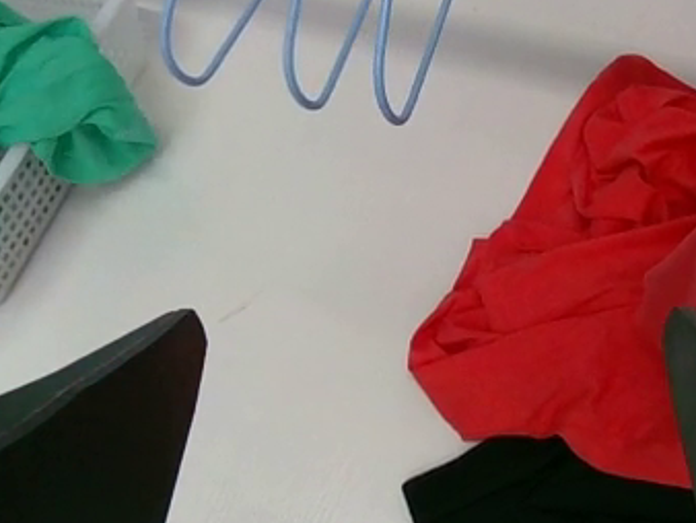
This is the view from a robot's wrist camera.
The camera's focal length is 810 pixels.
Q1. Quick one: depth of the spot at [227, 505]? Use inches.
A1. approximately 21.5 inches

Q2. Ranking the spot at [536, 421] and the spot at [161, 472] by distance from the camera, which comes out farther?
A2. the spot at [536, 421]

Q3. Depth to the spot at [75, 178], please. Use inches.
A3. approximately 25.8 inches

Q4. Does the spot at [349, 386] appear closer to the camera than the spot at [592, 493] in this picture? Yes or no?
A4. no

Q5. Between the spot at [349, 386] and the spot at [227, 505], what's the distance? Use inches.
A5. approximately 4.4 inches

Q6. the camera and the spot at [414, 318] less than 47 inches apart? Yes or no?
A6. yes

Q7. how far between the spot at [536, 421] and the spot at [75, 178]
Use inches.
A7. approximately 15.9 inches

